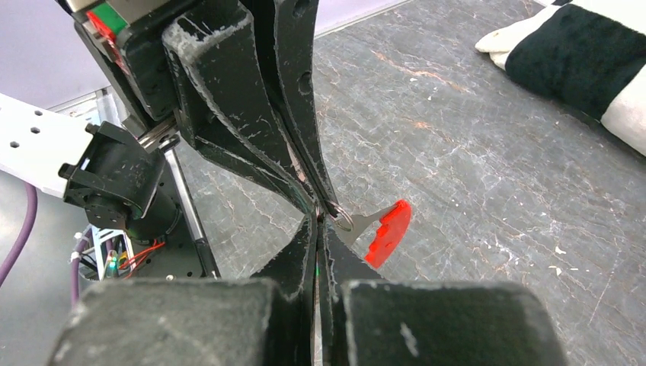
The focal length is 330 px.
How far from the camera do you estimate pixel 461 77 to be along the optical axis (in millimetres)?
522

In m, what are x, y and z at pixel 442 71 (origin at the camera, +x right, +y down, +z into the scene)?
(0.197, -0.183, 0.534)

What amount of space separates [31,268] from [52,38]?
33.4 cm

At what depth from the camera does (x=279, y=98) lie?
0.12m

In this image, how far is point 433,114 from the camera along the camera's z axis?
0.49 m

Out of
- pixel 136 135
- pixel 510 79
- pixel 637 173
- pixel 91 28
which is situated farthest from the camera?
pixel 510 79

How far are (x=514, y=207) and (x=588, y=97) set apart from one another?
0.533ft

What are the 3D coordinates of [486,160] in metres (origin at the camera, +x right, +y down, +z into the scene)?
(0.220, -0.031, 0.437)

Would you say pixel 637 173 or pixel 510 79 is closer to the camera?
pixel 637 173

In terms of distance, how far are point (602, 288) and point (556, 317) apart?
0.06 metres

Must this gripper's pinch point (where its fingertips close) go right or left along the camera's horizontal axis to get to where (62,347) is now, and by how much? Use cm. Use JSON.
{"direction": "left", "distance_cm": 2.2}

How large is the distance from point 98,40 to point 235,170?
0.09 m

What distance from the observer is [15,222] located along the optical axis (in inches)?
17.19

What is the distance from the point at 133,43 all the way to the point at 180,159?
42.8 centimetres

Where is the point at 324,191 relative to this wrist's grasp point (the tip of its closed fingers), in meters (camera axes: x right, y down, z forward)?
(0.003, -0.013, 0.013)

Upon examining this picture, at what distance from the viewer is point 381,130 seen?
1.568 feet

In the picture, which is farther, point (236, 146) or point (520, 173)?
point (520, 173)

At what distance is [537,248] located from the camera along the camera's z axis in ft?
1.22

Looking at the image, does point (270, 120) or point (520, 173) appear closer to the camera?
point (270, 120)

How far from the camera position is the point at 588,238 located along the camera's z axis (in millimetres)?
372

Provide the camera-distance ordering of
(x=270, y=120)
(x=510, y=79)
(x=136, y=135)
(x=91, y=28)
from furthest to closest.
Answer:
1. (x=510, y=79)
2. (x=136, y=135)
3. (x=270, y=120)
4. (x=91, y=28)

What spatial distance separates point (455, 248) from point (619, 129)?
248mm

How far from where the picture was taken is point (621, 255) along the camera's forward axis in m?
0.36

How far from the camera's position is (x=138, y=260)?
0.39 metres

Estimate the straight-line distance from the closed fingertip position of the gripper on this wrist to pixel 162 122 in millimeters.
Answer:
85

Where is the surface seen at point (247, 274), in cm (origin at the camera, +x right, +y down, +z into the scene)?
(-8.6, 10.4, 37.9)

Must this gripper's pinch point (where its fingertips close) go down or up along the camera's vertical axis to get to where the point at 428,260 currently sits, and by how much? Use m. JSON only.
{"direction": "down", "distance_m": 0.070}
